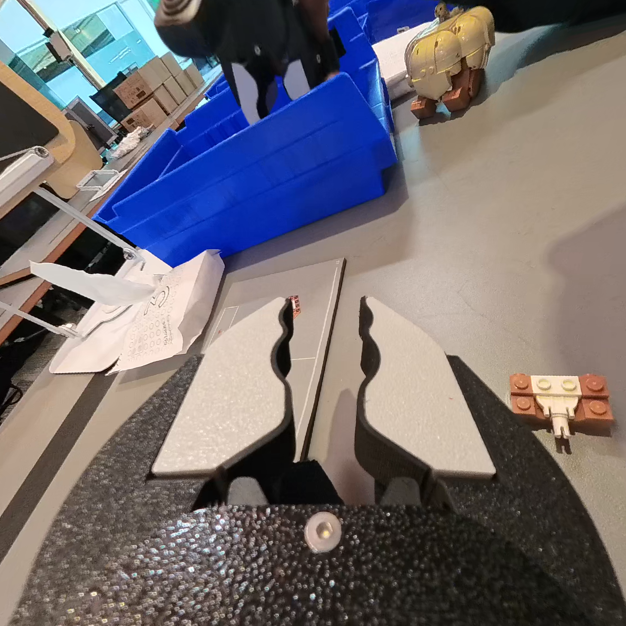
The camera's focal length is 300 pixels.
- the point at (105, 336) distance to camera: 38.5 centimeters
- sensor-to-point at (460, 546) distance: 4.4 centimeters
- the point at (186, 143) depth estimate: 45.6 centimeters
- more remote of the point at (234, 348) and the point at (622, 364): The point at (622, 364)
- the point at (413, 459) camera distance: 6.1 centimeters
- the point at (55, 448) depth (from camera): 29.8 centimeters
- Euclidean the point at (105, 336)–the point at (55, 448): 13.3 centimeters
